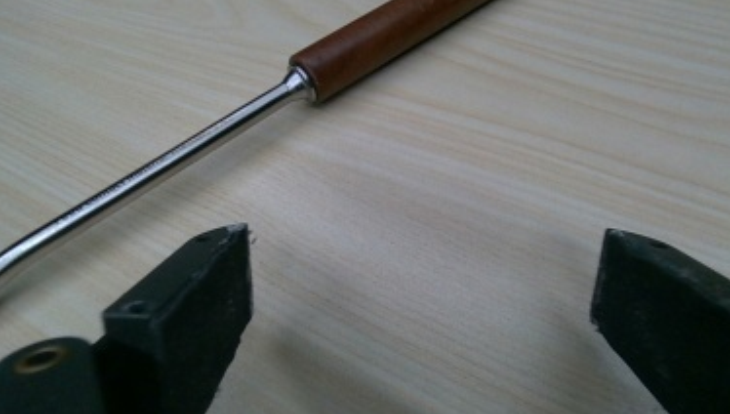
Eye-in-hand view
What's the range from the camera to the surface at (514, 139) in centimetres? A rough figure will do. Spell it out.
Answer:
fourteen centimetres
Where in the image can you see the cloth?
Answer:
can't see any cloth
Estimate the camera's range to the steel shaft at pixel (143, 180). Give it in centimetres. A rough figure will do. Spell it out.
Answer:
thirteen centimetres
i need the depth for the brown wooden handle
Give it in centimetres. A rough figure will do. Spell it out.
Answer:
fifteen centimetres
